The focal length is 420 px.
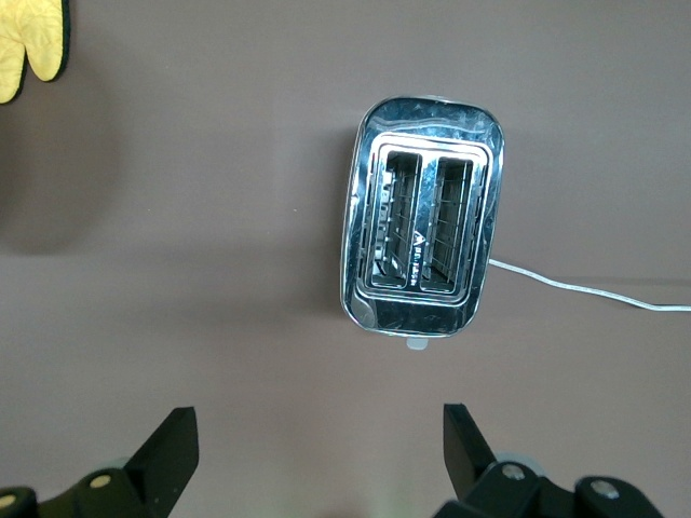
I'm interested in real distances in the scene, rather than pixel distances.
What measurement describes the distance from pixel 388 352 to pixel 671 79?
56.2 centimetres

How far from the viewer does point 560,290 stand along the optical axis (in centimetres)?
63.3

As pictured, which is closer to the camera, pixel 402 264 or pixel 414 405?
pixel 402 264

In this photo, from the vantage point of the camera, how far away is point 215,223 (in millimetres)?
606

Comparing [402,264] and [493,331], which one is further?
[493,331]

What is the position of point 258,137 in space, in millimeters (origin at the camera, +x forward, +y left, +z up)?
(587, 126, 173)

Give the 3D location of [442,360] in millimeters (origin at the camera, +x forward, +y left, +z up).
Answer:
(649, -146, -156)

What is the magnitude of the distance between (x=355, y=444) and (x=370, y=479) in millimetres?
70

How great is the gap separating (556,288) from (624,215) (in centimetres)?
14.5

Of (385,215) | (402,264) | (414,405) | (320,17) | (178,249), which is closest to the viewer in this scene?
(402,264)

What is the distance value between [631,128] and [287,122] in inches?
19.32

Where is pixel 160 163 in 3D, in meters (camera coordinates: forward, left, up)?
(0.590, 0.266, 0.138)

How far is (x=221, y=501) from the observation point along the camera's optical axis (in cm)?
68.3

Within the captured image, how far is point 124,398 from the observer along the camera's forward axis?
65.0 centimetres

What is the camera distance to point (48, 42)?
0.542 metres

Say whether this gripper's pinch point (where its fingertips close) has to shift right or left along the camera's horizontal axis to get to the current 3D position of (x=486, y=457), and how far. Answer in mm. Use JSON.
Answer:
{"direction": "right", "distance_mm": 49}

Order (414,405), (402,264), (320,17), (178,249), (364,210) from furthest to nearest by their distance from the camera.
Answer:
(414,405), (178,249), (320,17), (402,264), (364,210)

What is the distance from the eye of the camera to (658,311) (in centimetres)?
64.1

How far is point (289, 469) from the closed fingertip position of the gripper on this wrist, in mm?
590

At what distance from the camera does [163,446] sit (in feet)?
0.404

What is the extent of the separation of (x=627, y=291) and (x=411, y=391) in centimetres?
36.5

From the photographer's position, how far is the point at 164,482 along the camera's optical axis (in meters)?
0.125

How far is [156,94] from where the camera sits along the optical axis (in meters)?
0.575

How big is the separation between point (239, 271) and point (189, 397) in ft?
0.720

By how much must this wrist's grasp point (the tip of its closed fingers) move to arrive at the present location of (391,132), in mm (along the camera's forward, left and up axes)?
(247, -53, 186)

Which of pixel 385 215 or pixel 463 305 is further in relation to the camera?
pixel 385 215

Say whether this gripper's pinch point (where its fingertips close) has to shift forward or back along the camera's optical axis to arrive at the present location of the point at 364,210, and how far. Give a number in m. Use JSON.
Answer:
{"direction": "forward", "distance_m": 0.259}
